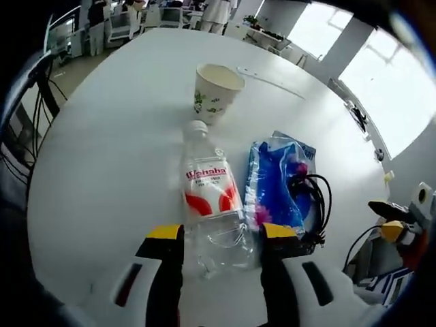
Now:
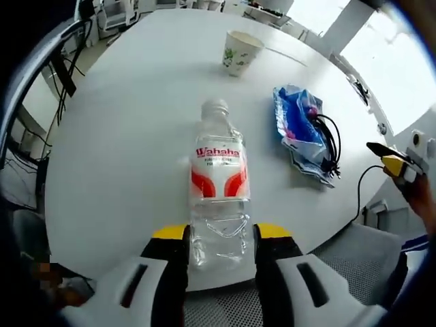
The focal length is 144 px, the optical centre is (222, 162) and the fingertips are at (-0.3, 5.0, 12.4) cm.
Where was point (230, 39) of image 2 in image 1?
[200, 80]
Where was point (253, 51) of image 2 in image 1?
[227, 95]
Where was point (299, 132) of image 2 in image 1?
[276, 206]
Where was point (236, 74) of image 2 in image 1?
[208, 122]
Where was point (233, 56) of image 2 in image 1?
[202, 101]
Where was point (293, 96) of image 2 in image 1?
[277, 152]
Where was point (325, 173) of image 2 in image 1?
[305, 246]
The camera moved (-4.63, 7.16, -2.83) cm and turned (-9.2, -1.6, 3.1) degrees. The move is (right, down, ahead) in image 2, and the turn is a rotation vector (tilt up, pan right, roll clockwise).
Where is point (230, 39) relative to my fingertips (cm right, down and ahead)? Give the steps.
Same point in image 1: (200, 80)
Lens distortion: too large to triangulate
Depth by eye ≈ 17.4 cm
Right of the camera ≈ 1.4 cm
Down from the camera ≈ -20.4 cm
Offset = (right, down, depth) - fingertips = (1.4, -20.4, 17.4) - (-0.3, 5.0, 12.4) = (1.7, -25.4, 5.0) cm
Between the fingers? no
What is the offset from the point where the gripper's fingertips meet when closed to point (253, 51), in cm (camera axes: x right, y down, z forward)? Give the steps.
Same point in image 1: (227, 95)
Lens distortion: too large to triangulate
Depth by eye ≈ 18.3 cm
Right of the camera ≈ 5.2 cm
Down from the camera ≈ -18.5 cm
Offset = (right, down, depth) - fingertips = (5.2, -18.5, 18.3) - (-0.3, 5.0, 12.4) = (5.5, -23.5, 5.9) cm
Between the fingers? no
